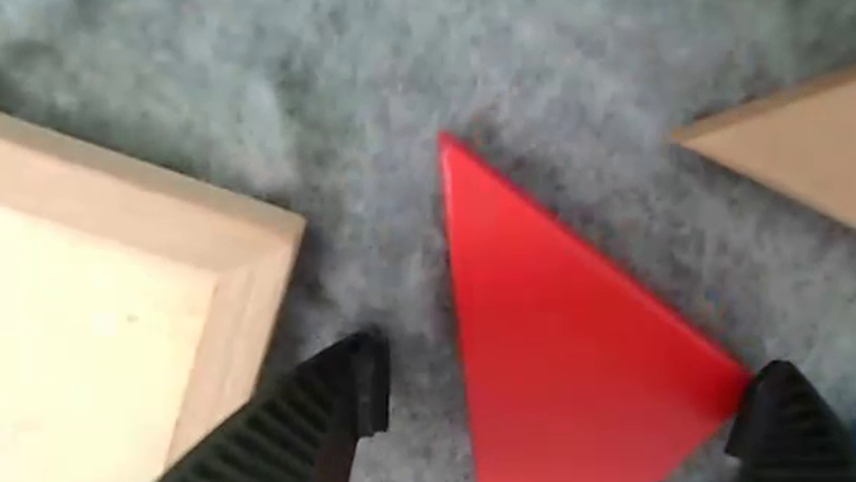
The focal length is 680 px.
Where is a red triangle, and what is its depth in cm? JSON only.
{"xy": [593, 383], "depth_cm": 11.0}
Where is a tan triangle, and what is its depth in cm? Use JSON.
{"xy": [826, 143], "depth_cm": 9.7}
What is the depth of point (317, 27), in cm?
9.7
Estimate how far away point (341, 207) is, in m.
0.11
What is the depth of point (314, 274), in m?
0.11
